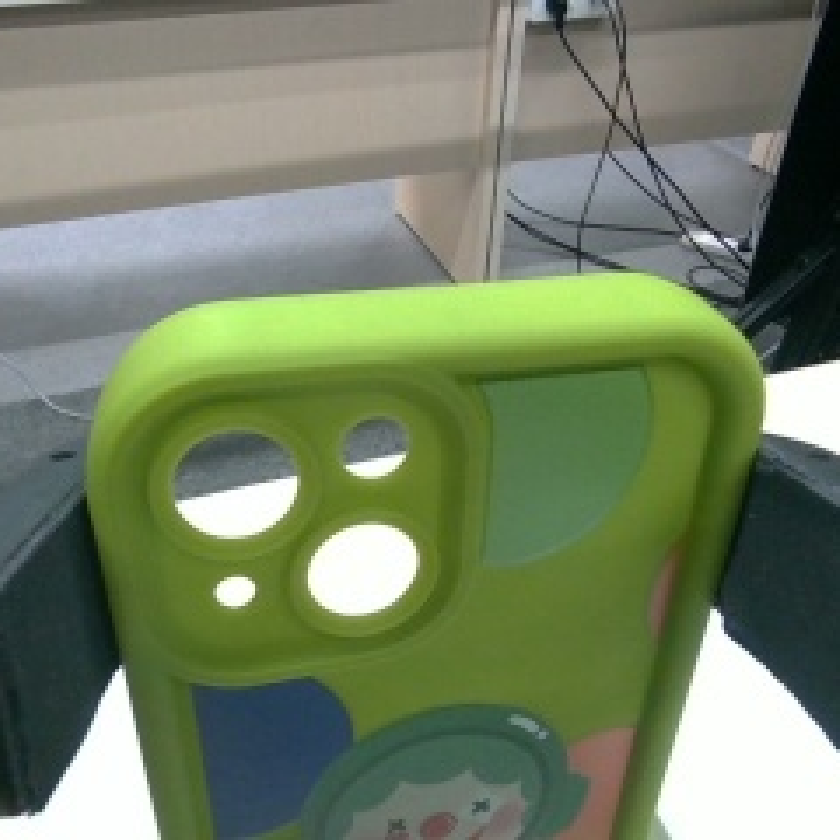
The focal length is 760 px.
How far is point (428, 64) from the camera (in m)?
1.403
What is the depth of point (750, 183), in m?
2.254
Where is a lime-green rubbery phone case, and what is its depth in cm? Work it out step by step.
Location: (411, 645)
Endpoints: (103, 556), (722, 556)
Size in the image = 722 - 103 = 619 px
True size ≈ 7.3 cm
Distance = focal length * true size / size in the image = 760 * 7.3 / 619 = 9.0 cm
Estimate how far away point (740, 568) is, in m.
0.093
